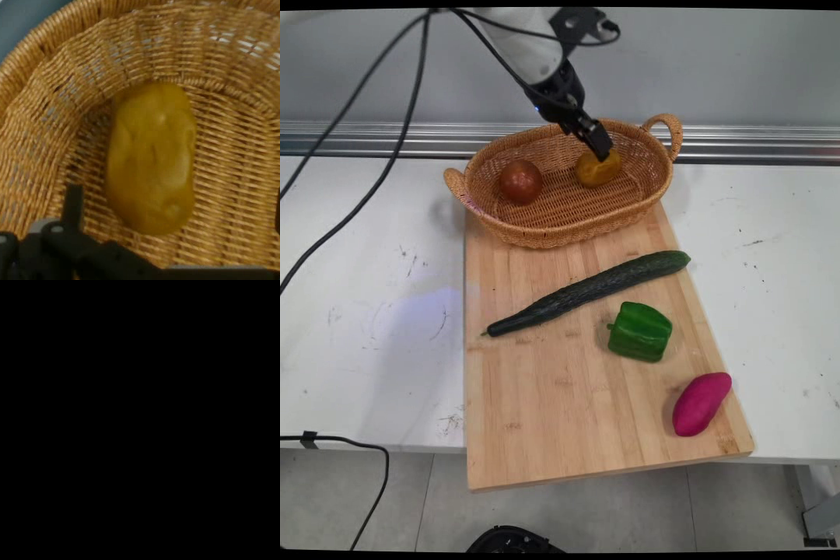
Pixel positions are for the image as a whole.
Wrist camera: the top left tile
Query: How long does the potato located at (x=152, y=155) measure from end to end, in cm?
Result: Estimated 8.9 centimetres.
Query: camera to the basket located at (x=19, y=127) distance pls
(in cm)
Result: Maybe 26.8 centimetres.
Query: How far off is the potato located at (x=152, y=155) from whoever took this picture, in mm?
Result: Estimated at 244 millimetres.
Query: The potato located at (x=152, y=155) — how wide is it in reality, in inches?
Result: My estimate is 1.9 inches.
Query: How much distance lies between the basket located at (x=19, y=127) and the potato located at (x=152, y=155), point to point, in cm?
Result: It comes to 8.4 centimetres.
